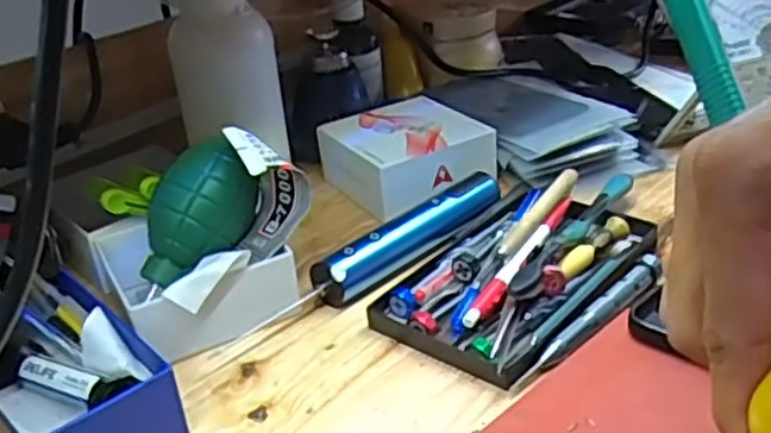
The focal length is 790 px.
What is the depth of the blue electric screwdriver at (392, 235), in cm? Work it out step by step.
Opposite edges: (313, 284), (498, 183)
Real span across the view ≈ 13.7 cm
Span in the image = √((498 − 313)² + (284 − 183)²) = 211 px
Depth = focal length × real span / span in the image = 790 × 13.7 / 211 = 51.3 cm
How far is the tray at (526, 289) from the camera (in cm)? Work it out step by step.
Opposite edges: (368, 323), (632, 187)
Real span across the view ≈ 18.0 cm
Span in the image = √((632 − 368)² + (323 − 187)²) = 297 px
Depth = focal length × real span / span in the image = 790 × 18.0 / 297 = 47.9 cm
